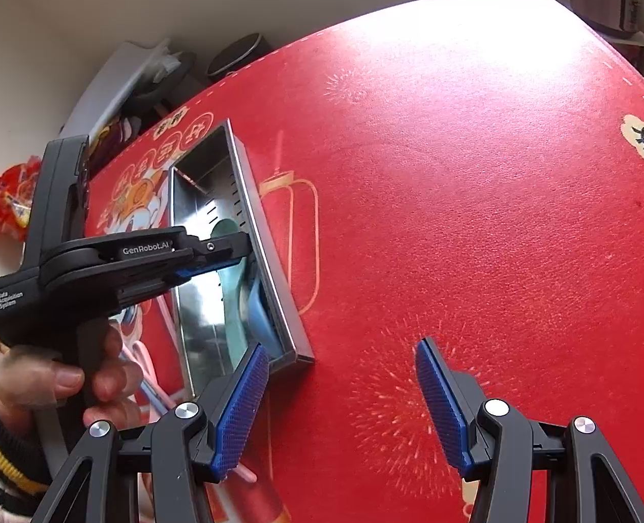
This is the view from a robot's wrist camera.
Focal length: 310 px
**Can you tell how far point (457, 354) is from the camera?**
Looks like 168 millimeters.

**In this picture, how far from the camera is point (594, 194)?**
That's 157 millimeters.

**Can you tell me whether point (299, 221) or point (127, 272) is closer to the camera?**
Point (127, 272), I think.

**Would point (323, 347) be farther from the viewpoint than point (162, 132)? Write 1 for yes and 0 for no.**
0

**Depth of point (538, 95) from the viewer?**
I'd estimate 204 millimeters.

